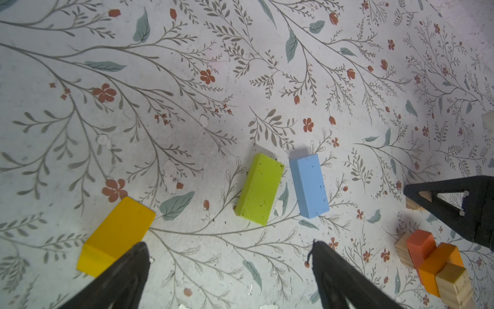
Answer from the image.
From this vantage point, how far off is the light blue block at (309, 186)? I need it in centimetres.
18.6 centimetres.

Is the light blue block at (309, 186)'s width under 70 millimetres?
Yes.

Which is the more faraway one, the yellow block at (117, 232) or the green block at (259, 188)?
The green block.

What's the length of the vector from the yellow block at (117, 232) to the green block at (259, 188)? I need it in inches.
4.6 inches.

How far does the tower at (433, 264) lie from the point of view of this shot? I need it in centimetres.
20.2 centimetres.

